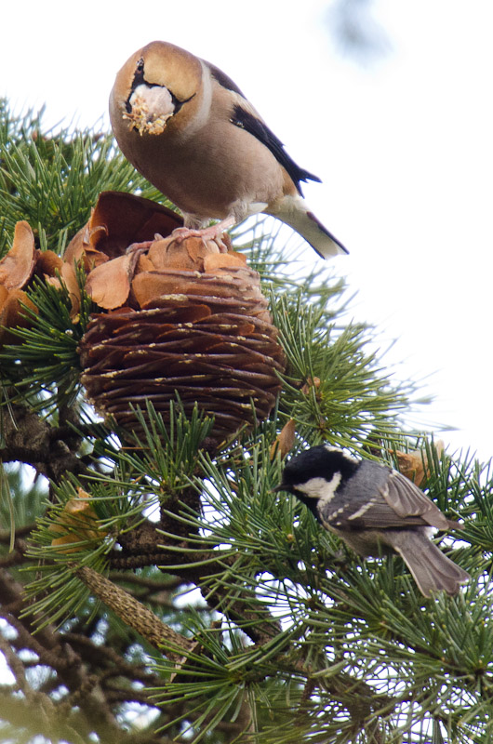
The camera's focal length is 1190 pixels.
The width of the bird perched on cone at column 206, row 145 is 70 mm.
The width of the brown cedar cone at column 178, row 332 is 82 mm.
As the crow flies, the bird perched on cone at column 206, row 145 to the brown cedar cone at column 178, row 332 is 226 mm.
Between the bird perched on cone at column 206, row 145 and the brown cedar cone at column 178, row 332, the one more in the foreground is the brown cedar cone.
